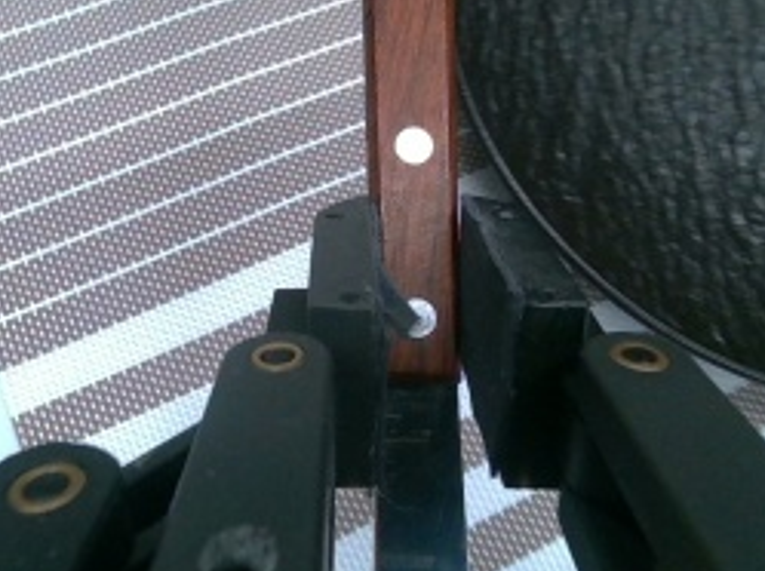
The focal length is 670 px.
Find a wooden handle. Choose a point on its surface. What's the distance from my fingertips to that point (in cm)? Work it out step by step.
Where the fingertips would meet: pixel (408, 257), depth ≈ 11.2 cm
Wooden handle: pixel (400, 99), depth ≈ 10.0 cm
Forward = object depth - fingertip depth = 10.0 - 11.2 = -1.2 cm
Right of the fingertips ≈ -0.2 cm
Down from the fingertips ≈ -2.4 cm
Straight-line distance = √(forward² + right² + down²) = √((-1.2)² + (-0.2)² + (-2.4)²) = 2.7 cm
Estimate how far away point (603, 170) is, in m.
0.166
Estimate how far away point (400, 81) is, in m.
0.100
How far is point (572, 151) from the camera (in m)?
0.165
